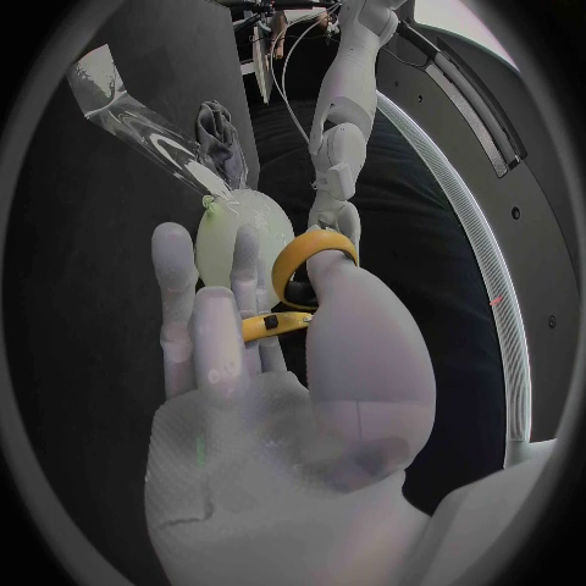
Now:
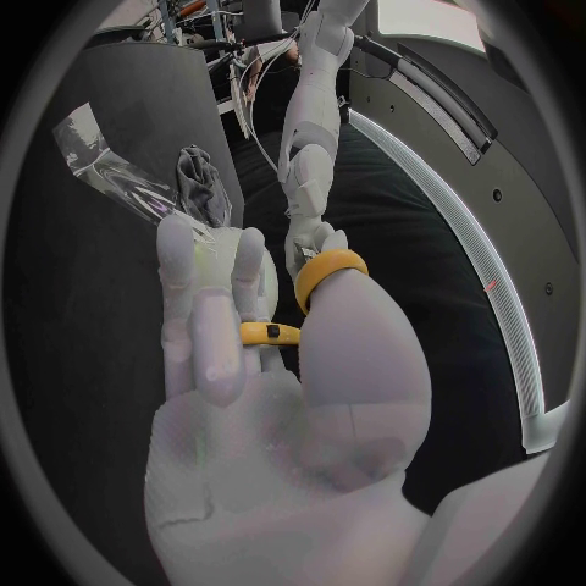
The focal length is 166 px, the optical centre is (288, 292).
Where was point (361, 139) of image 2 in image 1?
[384, 123]
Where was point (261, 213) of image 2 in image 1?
[276, 182]
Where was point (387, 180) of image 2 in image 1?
[407, 169]
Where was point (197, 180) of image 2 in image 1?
[216, 137]
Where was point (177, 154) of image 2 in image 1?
[198, 107]
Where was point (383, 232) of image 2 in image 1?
[398, 221]
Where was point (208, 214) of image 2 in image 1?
[225, 174]
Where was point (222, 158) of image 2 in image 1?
[242, 119]
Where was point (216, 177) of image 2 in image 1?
[235, 138]
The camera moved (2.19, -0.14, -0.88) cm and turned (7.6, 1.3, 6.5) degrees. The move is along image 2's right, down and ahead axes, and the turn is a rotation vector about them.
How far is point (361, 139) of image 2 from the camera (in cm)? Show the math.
Same point in image 1: (384, 123)
Lens distortion: too large to triangulate
Estimated depth: about 183.9 cm
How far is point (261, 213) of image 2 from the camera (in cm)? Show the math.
Same point in image 1: (276, 182)
Lens distortion: too large to triangulate
Estimated depth: about 123.2 cm
